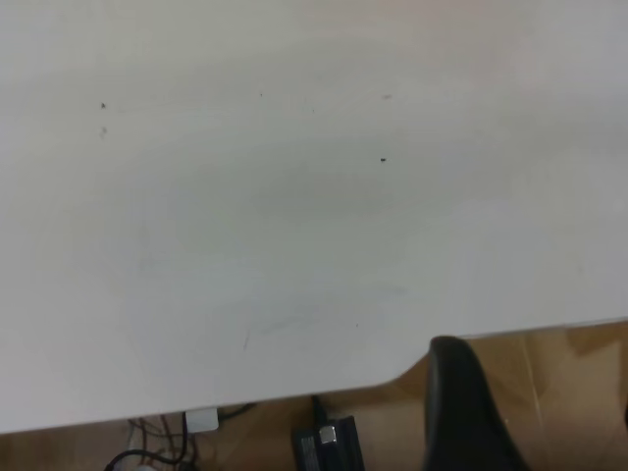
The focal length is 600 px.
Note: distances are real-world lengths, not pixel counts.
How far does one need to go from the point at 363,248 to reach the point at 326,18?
190mm

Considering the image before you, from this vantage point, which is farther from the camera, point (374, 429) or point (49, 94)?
point (374, 429)

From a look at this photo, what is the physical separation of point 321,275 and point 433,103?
0.158 m

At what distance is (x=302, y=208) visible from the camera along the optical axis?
0.436 meters

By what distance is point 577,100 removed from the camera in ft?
1.506

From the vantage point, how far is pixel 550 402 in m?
1.118

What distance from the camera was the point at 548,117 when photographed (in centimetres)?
45.6

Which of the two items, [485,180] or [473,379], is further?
[485,180]

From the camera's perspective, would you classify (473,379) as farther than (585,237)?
No

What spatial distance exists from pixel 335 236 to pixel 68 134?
0.699 ft

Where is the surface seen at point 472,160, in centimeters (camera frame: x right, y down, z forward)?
(11.2, -6.1, 44.6)

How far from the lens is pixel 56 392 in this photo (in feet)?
1.322

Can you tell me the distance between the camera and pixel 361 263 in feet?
1.398

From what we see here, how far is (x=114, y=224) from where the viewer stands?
43.3cm

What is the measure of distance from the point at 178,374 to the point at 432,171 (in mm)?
231

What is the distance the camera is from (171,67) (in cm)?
46.6

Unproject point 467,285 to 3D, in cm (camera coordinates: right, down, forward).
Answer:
(10.3, 3.0, 42.2)

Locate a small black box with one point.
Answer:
(330,447)
